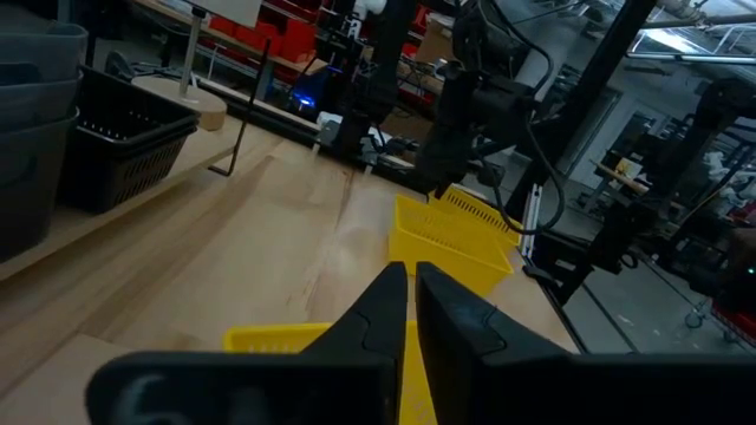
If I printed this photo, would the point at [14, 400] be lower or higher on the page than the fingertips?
lower

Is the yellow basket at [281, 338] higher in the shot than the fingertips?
no

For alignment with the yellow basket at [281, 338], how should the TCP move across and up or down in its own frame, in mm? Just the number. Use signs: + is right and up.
(-71, -93)

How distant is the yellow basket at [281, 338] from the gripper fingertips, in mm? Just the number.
151

